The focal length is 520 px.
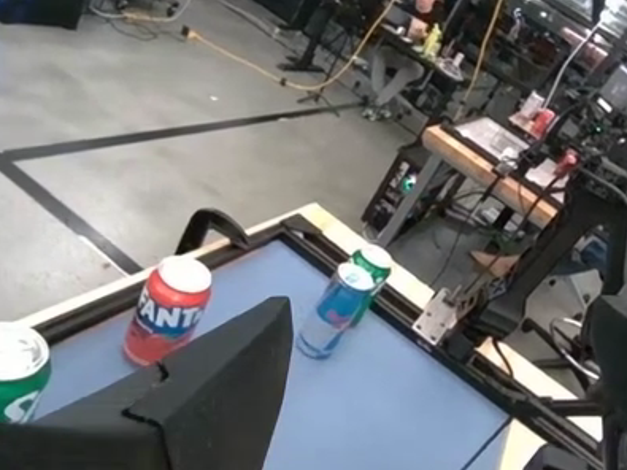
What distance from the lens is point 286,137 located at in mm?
3255

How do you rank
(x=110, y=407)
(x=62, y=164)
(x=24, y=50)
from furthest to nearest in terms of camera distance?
(x=24, y=50) > (x=62, y=164) > (x=110, y=407)

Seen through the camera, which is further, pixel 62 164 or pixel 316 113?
pixel 316 113

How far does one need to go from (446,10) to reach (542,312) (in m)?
2.359

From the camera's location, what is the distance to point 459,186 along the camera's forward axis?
2.758 meters

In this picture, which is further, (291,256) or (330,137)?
(330,137)

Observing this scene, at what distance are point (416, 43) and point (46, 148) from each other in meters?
2.513

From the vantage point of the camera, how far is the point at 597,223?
581 mm

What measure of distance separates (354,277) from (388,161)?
3151 millimetres

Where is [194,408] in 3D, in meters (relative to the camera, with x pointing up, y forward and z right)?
(-0.022, 0.070, -0.015)

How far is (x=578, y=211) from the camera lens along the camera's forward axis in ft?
1.959

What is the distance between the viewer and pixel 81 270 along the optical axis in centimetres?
175.3

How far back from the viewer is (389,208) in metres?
2.641

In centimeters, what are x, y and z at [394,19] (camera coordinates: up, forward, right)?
(155.5, 363.8, 59.0)

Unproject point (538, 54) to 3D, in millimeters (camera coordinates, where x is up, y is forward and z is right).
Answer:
(1432, 3817, 1782)

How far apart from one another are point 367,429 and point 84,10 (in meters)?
3.341

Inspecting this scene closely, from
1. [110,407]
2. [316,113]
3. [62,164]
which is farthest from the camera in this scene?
[316,113]

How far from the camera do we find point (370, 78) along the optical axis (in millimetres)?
4107

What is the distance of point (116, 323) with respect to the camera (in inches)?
24.60

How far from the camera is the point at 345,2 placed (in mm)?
3694

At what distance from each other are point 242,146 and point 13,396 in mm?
2547

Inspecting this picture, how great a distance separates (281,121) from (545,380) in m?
2.795

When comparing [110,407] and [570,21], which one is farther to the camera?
[570,21]
